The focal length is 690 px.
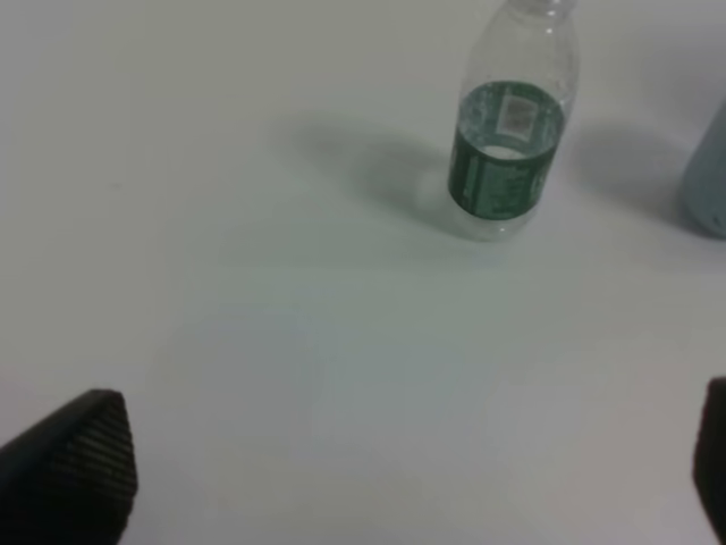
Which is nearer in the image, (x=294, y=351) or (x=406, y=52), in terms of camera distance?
(x=294, y=351)

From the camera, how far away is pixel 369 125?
49.3 centimetres

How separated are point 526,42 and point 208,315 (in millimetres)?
220

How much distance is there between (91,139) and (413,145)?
0.725 feet

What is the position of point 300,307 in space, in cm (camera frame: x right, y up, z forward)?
(-4.0, -1.8, 39.6)

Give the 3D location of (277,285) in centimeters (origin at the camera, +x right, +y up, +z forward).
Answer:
(-5.4, -0.5, 40.5)

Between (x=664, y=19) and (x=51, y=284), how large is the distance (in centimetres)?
52.1

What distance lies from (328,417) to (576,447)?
0.417 ft

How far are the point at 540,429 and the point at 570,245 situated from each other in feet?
0.427

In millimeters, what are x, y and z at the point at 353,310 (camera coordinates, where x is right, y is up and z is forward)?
(-9, -20, 396)

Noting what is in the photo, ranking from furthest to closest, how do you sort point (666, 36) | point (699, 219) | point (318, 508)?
1. point (666, 36)
2. point (699, 219)
3. point (318, 508)

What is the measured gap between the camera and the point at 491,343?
38.6 centimetres

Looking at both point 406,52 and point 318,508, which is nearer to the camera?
point 318,508

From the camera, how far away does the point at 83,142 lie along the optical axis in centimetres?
47.1

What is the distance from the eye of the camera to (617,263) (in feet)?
1.395

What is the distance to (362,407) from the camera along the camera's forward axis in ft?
1.179

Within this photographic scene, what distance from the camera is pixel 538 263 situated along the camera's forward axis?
1.387 ft

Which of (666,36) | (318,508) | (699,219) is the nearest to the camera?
(318,508)

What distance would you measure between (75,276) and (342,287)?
0.155 meters

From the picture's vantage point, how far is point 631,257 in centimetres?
42.9

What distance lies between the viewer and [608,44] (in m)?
0.564

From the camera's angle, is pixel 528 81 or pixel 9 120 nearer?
pixel 528 81

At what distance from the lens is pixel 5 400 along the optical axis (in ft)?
1.160
